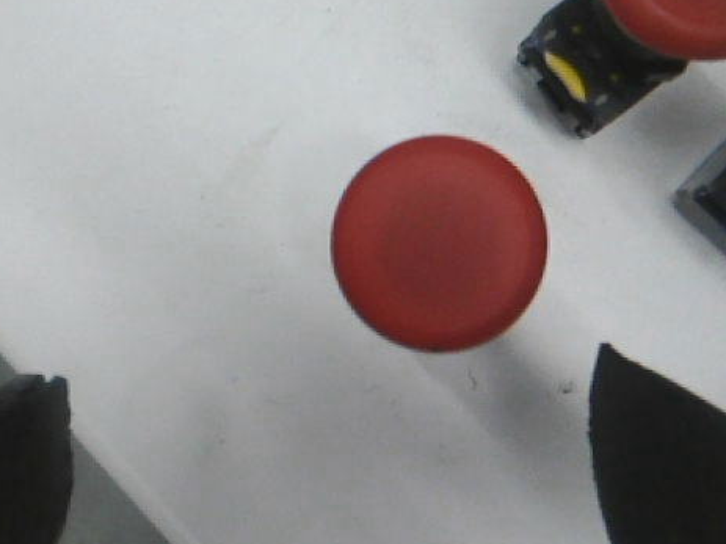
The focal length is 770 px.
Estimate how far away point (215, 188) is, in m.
0.217
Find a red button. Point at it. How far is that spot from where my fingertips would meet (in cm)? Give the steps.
Where the fingertips would meet: at (324, 467), depth: about 11.6 cm
Red button: at (439, 224), depth: about 13.9 cm
Ahead = object depth - fingertip depth = 13.9 - 11.6 = 2.3 cm
Right of the fingertips: about 2.1 cm
Down from the fingertips: about -3.7 cm
Straight-line distance = sqrt(ahead^2 + right^2 + down^2) = sqrt(2.3^2 + 2.1^2 + (-3.7)^2) = 4.8 cm
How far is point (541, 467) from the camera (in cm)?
20.5
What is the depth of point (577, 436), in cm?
20.5
